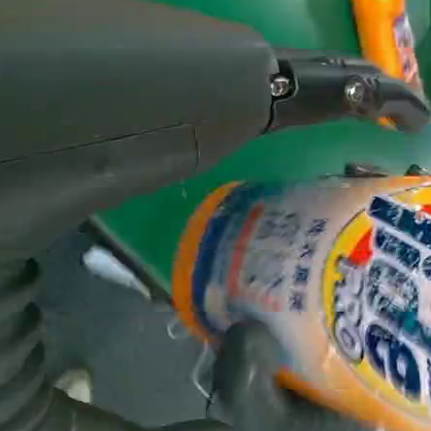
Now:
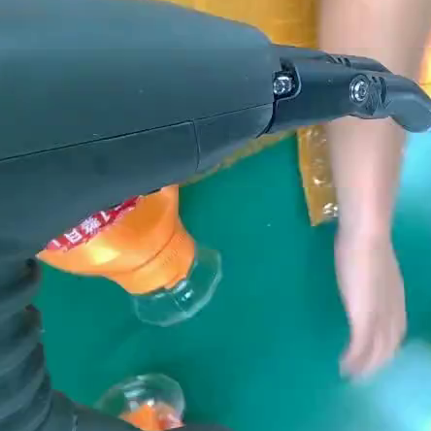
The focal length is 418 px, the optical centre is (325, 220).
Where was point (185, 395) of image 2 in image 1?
hidden
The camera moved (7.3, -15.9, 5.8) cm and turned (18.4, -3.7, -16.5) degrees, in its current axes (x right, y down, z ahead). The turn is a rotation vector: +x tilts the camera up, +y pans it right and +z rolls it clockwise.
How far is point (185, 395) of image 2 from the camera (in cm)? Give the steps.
Match in image 1: hidden, so can't triangulate
Depth by eye ≈ 36.9 cm
